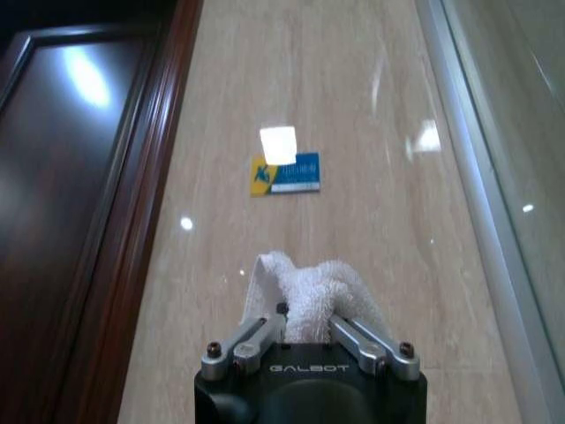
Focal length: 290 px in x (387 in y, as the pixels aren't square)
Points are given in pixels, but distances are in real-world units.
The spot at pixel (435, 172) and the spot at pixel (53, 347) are 660 mm apart.
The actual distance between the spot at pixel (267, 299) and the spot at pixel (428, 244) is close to 293 mm.
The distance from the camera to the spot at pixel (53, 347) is 475 mm.
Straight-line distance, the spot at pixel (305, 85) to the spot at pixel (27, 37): 924 mm.
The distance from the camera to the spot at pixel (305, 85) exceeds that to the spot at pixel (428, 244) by 150 mm.
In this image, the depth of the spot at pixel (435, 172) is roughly 444 mm.
